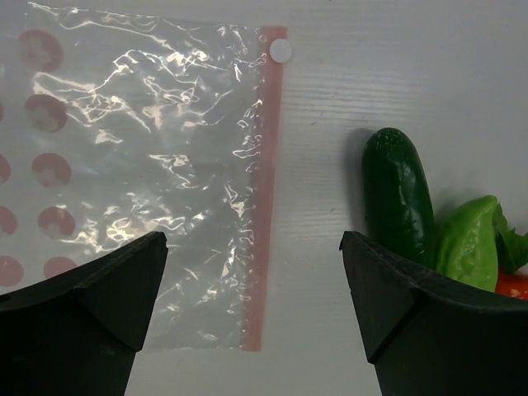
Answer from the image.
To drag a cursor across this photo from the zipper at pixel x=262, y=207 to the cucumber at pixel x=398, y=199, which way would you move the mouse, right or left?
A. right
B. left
A
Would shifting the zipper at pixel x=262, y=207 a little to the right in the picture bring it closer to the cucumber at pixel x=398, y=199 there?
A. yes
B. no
A
